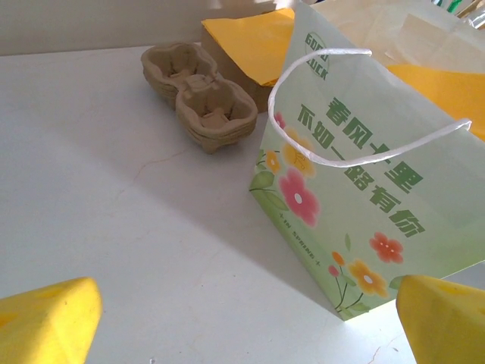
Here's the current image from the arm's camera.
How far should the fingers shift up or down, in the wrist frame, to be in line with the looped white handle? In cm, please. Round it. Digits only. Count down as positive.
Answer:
-3
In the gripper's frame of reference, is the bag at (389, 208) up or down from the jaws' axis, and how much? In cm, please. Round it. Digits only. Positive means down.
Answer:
4
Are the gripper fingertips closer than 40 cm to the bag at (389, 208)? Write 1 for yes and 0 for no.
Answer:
1
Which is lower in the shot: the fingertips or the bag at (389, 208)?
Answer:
the fingertips
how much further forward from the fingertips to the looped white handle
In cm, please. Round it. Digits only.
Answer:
9
